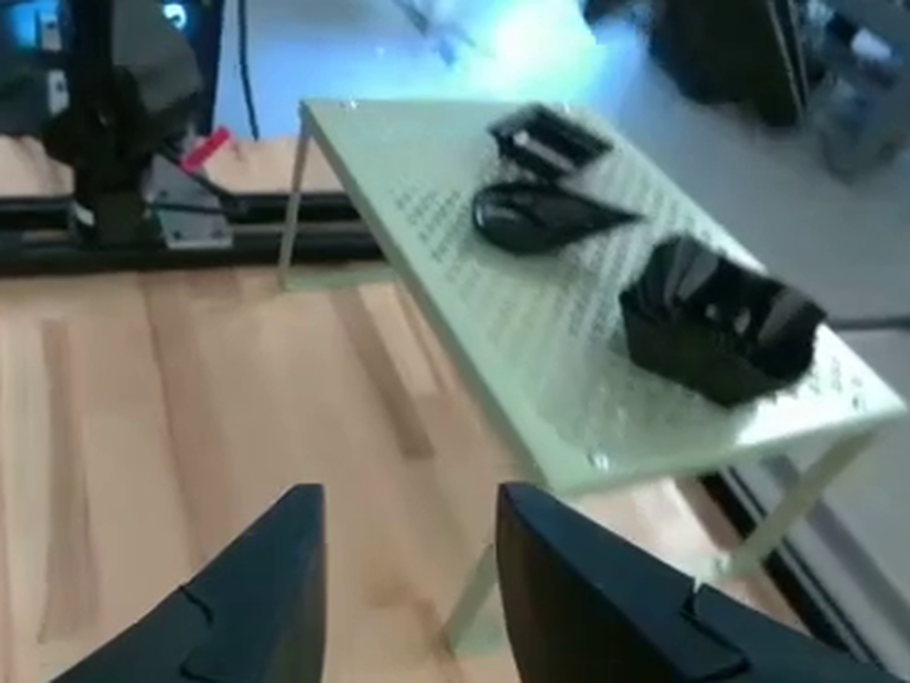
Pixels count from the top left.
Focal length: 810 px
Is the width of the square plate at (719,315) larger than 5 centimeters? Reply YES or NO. YES
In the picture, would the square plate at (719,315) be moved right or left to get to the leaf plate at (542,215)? Left
